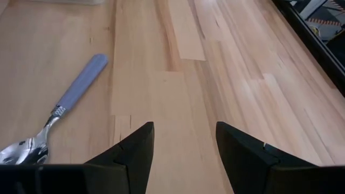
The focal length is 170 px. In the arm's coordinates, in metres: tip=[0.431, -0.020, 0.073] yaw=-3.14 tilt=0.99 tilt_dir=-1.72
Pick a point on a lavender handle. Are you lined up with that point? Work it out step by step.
Lavender handle: at (81, 84)
Where the gripper would land if it went straight down: (163, 161)
Gap right in the image ≈ -0.097 m
Gap up in the image ≈ 0.075 m
Image right, in the arm's axes = (cos(yaw), sin(yaw)) = (cos(-3.14), sin(-3.14)) = (-1.000, -0.002)
Image up, in the arm's axes = (-sin(yaw), cos(yaw)) = (0.002, -1.000)
Move = gap right × image right + gap up × image up = -0.097 × (-1.000, -0.002) + 0.075 × (0.002, -1.000) = (0.097, -0.075) m
New position = tip + move = (0.431, -0.020) + (0.097, -0.075) = (0.528, -0.095) m
Distance to move = √(0.097² + (-0.075)²) = 0.123 m
Lined up (within 0.02 m)? 0.123 ≥ 0.02, so no
